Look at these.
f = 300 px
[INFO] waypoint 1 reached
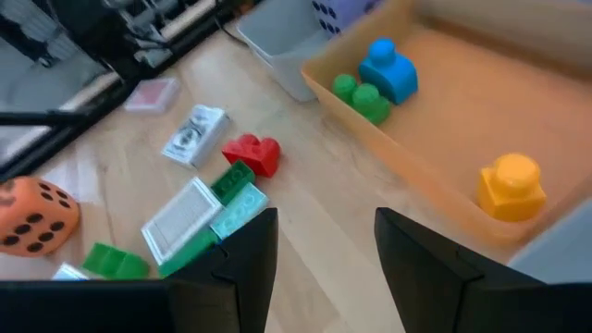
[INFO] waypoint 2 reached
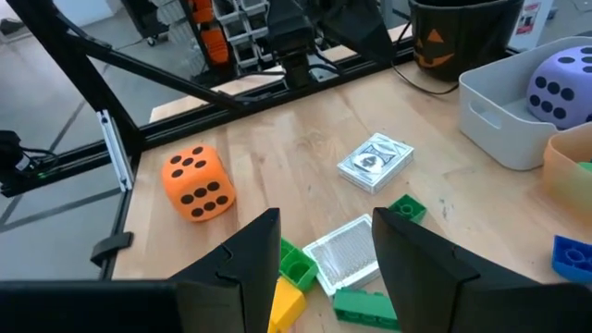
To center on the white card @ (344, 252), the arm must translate right.
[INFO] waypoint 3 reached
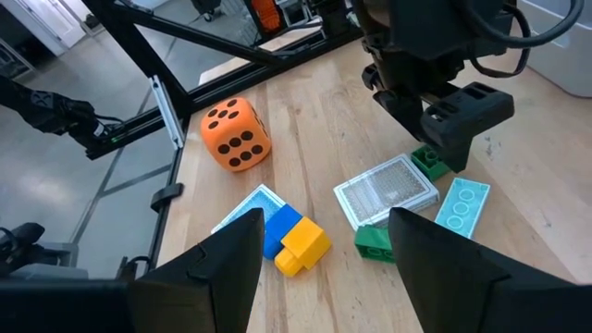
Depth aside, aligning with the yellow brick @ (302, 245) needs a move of 0.005 m to the left and 0.121 m down.
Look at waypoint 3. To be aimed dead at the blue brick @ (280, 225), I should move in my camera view down.
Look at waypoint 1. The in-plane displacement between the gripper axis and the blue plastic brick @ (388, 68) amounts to 0.084 m to the right and 0.044 m up.
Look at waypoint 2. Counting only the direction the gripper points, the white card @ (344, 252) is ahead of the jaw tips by 0.179 m.
